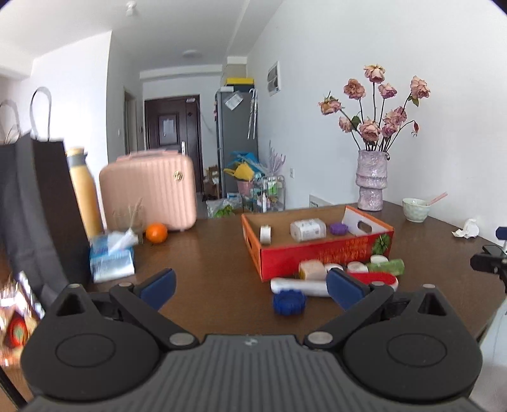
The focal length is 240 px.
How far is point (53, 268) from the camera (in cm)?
28.1
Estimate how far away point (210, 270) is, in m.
0.485
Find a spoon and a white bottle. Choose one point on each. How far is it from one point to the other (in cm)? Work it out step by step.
Spoon: at (439, 198), depth ≈ 62.9 cm
White bottle: at (308, 230), depth ≈ 58.9 cm
Difference in the image plane ≈ 51.2 cm
Depth difference = 62.9 - 58.9 = 4.0 cm
Distance = sqrt(difference in the image plane^2 + depth difference^2) = sqrt(51.2^2 + 4.0^2) = 51.4 cm
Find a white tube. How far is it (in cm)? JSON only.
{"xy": [298, 286], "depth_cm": 38.1}
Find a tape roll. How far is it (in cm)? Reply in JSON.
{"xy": [265, 234], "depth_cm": 58.0}
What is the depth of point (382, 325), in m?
0.060
